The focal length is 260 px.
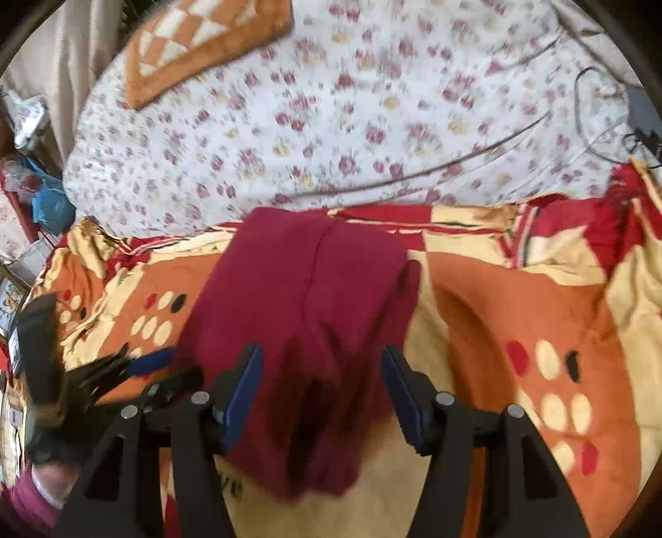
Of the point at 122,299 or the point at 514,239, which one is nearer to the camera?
the point at 514,239

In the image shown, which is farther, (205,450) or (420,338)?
(420,338)

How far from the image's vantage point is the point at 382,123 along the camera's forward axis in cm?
29.3

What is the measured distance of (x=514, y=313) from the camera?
0.191 m

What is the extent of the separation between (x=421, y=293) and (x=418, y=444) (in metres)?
0.188

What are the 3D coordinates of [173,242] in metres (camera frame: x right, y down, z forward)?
(-0.296, -0.082, 0.449)

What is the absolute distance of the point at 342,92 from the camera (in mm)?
297

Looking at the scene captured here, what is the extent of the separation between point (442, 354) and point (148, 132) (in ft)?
2.086

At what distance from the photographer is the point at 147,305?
333mm

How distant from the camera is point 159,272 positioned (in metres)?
0.392

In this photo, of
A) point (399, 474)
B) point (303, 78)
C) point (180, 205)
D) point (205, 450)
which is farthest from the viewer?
point (180, 205)

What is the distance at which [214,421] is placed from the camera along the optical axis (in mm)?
68

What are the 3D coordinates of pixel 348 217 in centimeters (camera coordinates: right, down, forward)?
(3.8, -8.9, 34.0)

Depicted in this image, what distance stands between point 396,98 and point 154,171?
476 millimetres

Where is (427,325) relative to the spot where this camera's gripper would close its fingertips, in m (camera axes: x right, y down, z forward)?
(0.093, 0.001, 0.078)

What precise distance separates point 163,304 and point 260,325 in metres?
0.221

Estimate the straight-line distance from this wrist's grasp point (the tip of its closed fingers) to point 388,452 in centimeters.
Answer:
10.1

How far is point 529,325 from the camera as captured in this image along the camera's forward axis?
178mm

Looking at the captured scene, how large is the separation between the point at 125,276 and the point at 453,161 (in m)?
0.615

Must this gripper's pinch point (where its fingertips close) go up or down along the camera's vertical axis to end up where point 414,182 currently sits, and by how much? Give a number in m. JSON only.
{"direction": "up", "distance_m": 0.175}

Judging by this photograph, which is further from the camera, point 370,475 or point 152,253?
point 152,253

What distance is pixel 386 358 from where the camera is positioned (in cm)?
10.8

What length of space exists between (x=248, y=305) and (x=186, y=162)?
353 millimetres

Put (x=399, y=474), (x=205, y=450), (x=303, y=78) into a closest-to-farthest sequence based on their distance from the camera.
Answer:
(x=205, y=450) < (x=399, y=474) < (x=303, y=78)

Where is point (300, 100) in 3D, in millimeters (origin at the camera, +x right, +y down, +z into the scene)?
(-31, -278, 315)

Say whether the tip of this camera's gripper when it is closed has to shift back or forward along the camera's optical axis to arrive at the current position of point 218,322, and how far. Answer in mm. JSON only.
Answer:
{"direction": "forward", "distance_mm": 75}

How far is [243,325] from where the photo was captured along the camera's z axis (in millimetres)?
198
